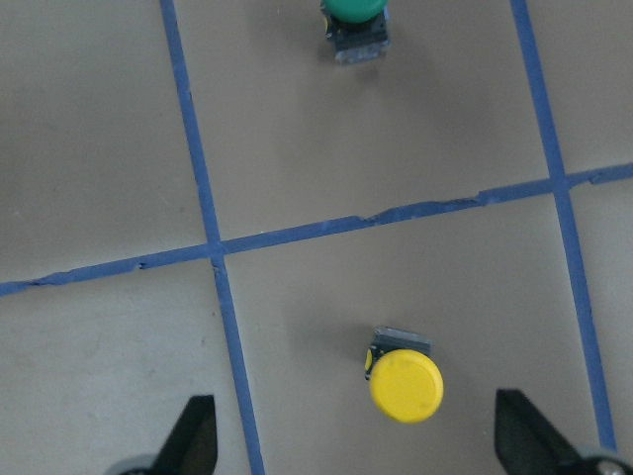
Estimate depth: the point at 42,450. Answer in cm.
That's 35.0 cm.

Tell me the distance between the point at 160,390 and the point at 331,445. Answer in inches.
That's roughly 5.2 in.

